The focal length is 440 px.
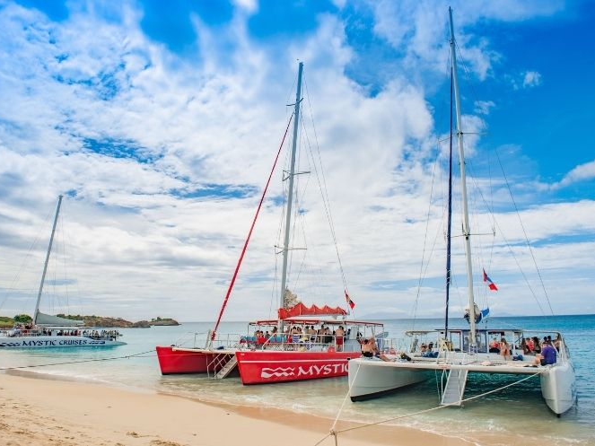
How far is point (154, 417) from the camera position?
12.4m

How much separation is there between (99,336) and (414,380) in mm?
41565

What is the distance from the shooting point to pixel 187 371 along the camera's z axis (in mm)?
22801

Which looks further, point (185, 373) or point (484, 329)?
point (185, 373)

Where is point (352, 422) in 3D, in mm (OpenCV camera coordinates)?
(1569, 5720, 12736)

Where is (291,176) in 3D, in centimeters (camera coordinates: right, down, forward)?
(-34, -250, 2383)

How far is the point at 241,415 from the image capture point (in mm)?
13541

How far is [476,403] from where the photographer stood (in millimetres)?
15715

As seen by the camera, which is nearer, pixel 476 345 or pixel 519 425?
pixel 519 425

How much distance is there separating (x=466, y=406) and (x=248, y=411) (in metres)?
7.41

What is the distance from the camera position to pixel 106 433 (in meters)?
9.56

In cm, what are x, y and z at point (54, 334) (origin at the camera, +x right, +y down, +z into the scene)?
(-2500, 1145, 4541)

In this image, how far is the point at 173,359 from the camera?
2241 centimetres

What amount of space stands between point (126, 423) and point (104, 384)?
33.6 ft

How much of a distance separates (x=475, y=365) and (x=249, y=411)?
7185 mm

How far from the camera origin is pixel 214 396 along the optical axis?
671 inches

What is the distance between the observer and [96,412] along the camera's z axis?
41.1 feet

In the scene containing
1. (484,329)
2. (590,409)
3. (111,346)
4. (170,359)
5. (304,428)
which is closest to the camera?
(304,428)

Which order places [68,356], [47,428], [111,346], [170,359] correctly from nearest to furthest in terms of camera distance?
[47,428], [170,359], [68,356], [111,346]

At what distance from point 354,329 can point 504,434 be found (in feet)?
42.6

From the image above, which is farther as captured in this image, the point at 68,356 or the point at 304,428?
the point at 68,356

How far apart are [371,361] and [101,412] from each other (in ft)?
28.2

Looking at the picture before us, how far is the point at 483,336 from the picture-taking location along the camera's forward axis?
19542 millimetres
